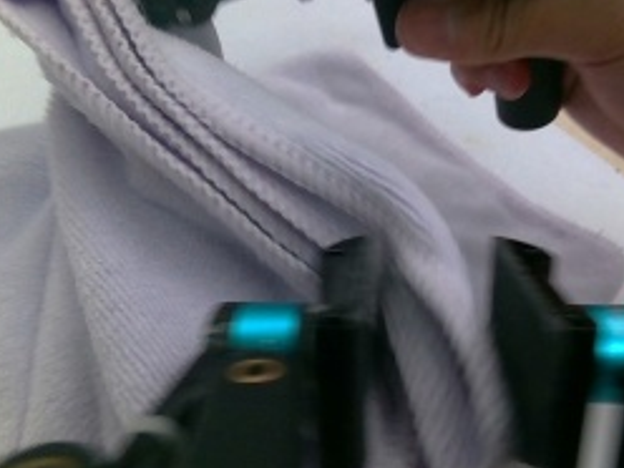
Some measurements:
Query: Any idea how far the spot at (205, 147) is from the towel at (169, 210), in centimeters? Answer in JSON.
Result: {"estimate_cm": 2.4}
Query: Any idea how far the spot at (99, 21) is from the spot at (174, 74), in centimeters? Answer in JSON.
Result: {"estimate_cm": 1.7}
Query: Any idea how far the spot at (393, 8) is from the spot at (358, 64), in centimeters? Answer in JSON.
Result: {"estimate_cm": 14.2}
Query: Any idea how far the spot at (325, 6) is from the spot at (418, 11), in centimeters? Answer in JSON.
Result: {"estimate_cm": 22.1}
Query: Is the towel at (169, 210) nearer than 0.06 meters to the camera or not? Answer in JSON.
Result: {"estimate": false}
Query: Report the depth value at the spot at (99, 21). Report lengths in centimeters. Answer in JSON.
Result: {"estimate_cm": 11.4}
